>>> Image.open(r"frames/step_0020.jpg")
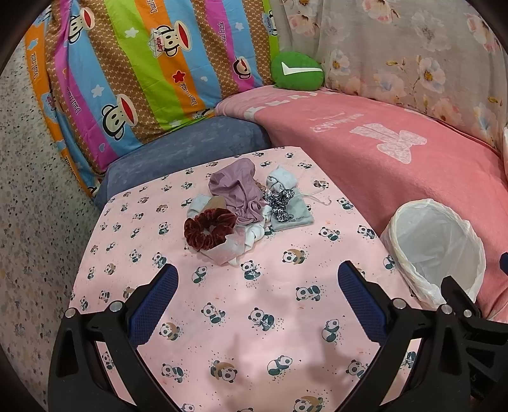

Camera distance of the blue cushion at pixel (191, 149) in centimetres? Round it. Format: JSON {"result_cm": 71}
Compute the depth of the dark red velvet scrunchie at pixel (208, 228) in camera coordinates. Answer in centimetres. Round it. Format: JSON {"result_cm": 31}
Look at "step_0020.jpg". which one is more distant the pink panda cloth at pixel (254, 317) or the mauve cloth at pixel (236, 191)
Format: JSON {"result": "mauve cloth"}
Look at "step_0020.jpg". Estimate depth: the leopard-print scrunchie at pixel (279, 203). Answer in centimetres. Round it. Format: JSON {"result_cm": 35}
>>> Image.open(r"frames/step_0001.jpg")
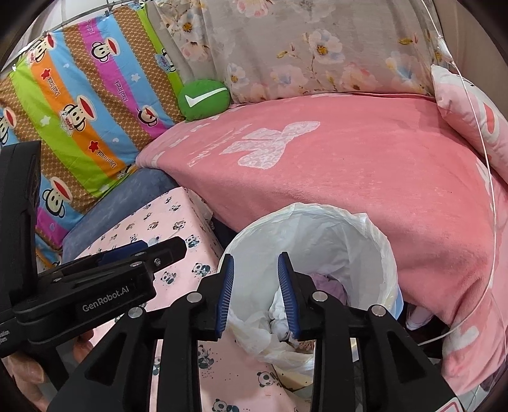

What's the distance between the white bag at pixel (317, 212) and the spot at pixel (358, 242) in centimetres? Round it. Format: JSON {"result_cm": 9}
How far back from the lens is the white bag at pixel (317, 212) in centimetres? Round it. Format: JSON {"result_cm": 32}
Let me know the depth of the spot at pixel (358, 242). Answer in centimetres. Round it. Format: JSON {"result_cm": 28}
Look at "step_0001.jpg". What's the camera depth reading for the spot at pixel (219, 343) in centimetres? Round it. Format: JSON {"result_cm": 21}
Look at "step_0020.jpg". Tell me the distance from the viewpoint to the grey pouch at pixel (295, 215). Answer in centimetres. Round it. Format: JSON {"result_cm": 36}
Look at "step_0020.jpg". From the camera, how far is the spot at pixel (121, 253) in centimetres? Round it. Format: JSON {"result_cm": 35}
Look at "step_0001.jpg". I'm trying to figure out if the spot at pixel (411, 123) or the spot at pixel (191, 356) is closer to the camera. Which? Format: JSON {"result": "spot at pixel (191, 356)"}
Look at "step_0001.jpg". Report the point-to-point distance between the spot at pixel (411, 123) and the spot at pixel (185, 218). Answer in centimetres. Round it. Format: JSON {"result_cm": 63}
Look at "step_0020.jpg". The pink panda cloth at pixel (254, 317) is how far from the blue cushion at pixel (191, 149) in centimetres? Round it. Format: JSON {"result_cm": 66}
